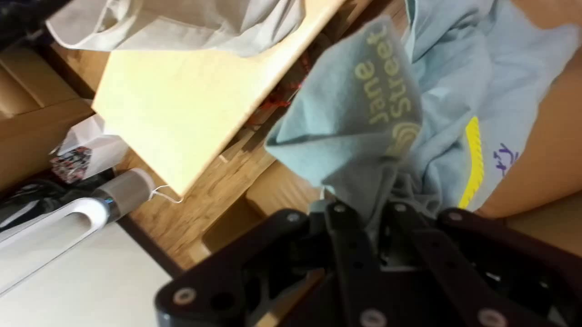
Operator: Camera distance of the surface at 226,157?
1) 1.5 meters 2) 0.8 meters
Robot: 1
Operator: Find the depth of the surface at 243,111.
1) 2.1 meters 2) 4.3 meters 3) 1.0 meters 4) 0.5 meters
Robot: 3
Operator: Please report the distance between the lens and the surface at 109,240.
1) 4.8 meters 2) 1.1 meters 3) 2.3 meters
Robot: 3
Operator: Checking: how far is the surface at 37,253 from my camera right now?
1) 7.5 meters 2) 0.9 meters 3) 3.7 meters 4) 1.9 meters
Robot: 4
